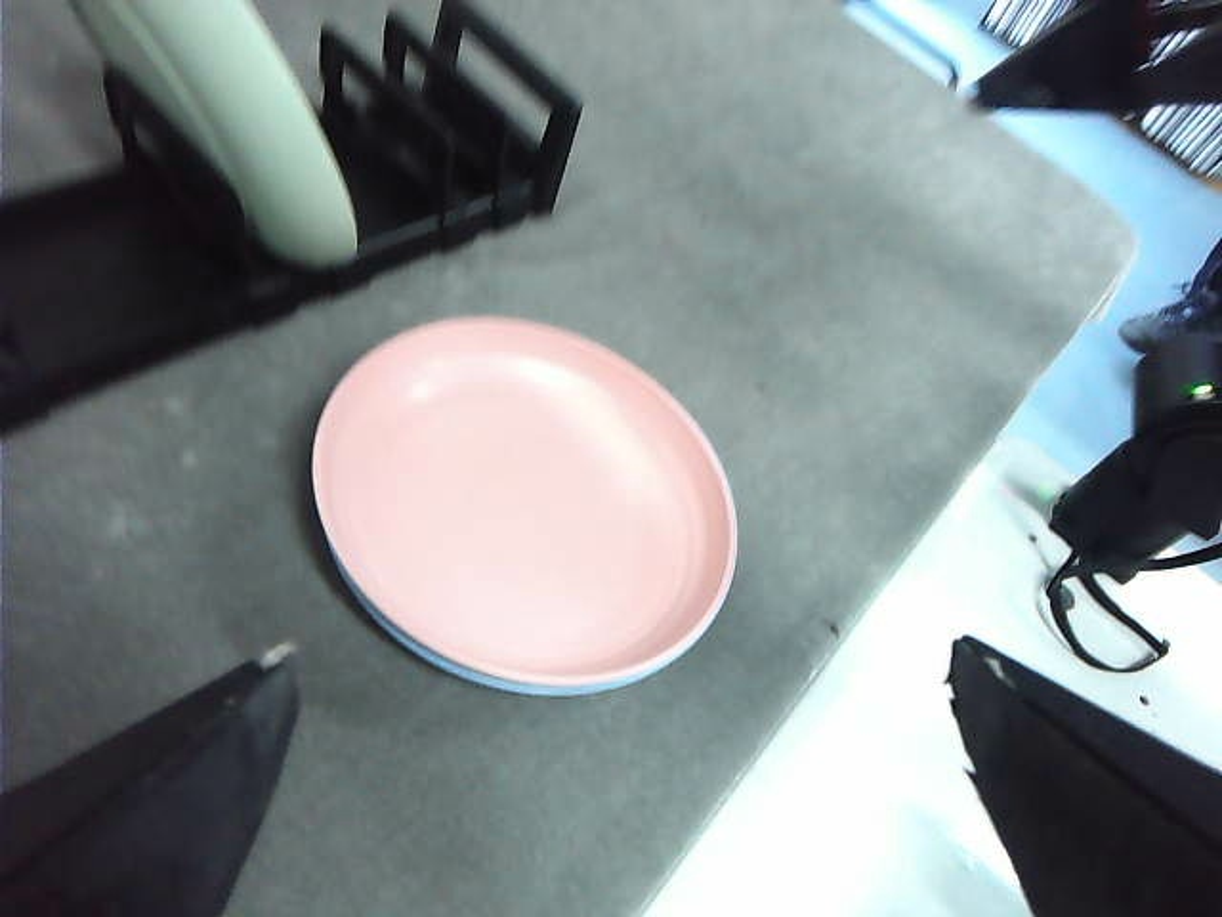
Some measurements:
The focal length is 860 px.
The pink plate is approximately 20.0 cm in width.
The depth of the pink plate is 42.9 cm.
